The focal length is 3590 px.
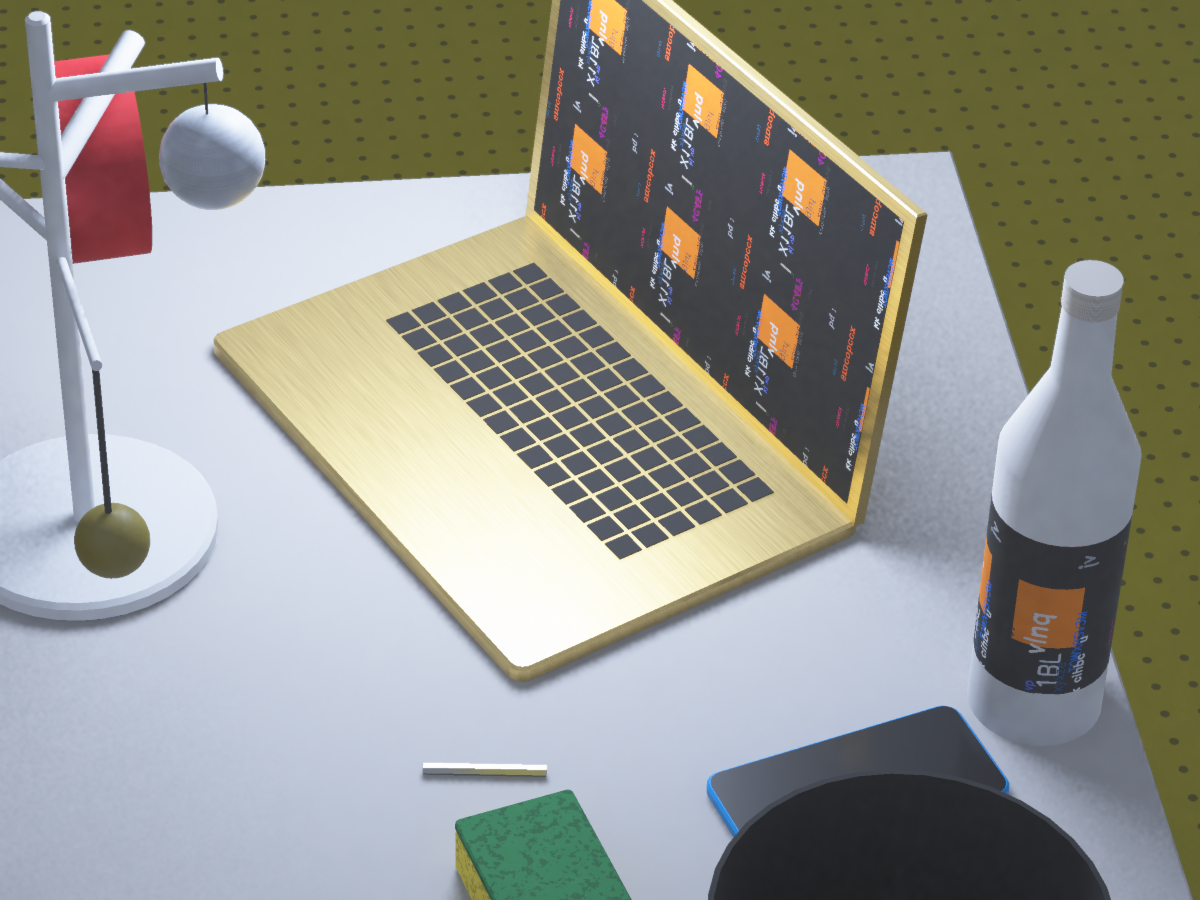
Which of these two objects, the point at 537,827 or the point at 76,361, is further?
the point at 76,361

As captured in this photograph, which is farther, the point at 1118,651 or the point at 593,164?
the point at 1118,651

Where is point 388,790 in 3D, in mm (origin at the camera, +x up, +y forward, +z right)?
(-186, 1965, -116)

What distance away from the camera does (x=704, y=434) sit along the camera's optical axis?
217.9cm

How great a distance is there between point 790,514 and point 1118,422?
298 millimetres

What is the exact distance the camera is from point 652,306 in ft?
7.363

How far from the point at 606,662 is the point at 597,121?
0.380 meters

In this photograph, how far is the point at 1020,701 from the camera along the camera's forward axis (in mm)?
1984

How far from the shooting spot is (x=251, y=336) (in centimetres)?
224.2

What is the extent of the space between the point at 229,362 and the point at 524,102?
1.895 metres

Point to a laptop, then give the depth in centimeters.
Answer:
[615,352], 223.7 centimeters

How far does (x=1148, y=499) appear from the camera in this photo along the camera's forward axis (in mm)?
3591

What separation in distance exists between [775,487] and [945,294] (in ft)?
0.775

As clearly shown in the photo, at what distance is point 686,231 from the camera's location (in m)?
2.189

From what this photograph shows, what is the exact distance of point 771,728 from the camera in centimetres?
200.8

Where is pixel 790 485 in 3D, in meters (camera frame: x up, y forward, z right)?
(-0.021, 2.147, 0.114)

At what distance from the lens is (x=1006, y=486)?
1.905m

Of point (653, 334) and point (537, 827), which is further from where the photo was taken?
point (653, 334)
